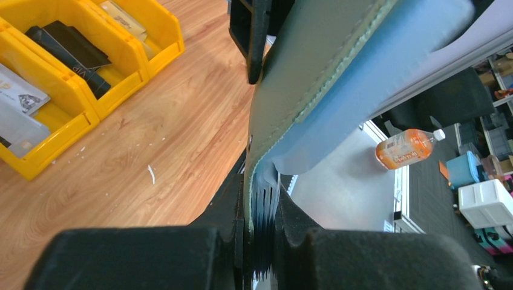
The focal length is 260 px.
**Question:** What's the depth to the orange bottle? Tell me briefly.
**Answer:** About 82.7cm from the camera.

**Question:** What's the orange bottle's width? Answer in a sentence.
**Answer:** It measures about 10.8cm.

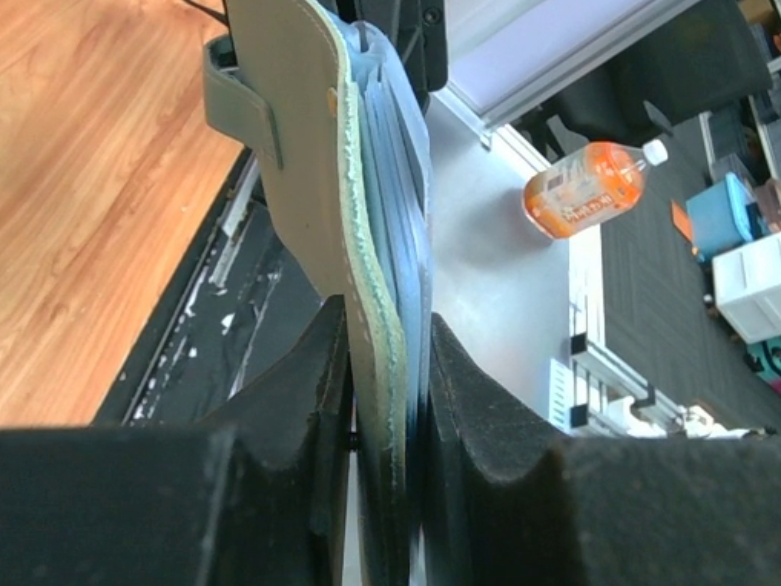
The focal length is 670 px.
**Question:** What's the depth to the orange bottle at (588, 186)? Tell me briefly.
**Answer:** About 91.0cm from the camera.

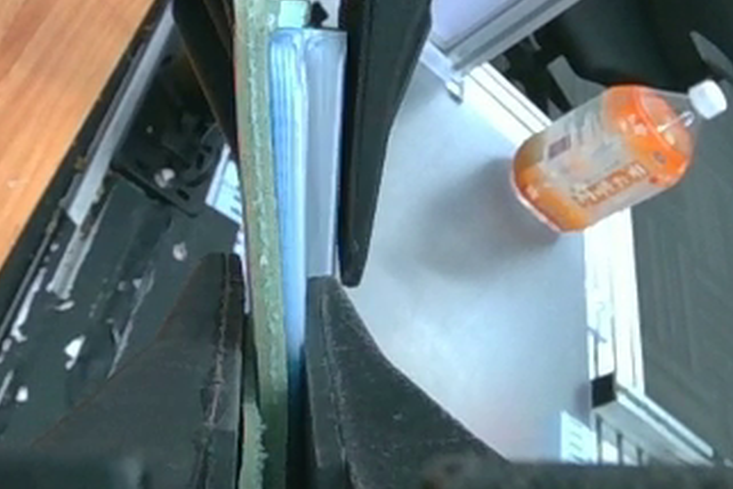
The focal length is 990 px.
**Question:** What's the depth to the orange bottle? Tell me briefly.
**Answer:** About 90.9cm from the camera.

